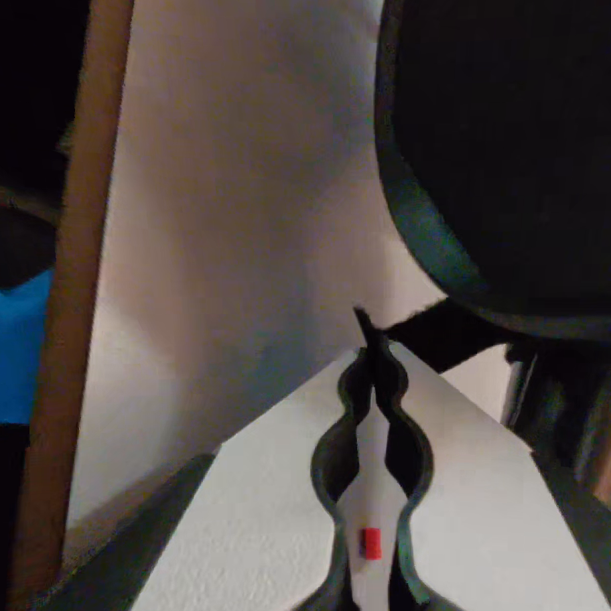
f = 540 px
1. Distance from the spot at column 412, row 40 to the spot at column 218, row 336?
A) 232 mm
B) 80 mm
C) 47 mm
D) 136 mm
B) 80 mm
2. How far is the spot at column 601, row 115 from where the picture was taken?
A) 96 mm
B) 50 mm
A) 96 mm
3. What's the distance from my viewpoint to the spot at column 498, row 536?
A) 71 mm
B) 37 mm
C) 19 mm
A) 71 mm
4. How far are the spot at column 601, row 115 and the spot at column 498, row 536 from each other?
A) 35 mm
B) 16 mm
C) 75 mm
C) 75 mm
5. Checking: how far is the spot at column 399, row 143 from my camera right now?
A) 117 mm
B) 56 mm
A) 117 mm
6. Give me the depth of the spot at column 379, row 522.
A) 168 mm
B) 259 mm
A) 168 mm
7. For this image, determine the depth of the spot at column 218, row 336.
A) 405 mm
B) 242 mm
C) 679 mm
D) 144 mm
D) 144 mm
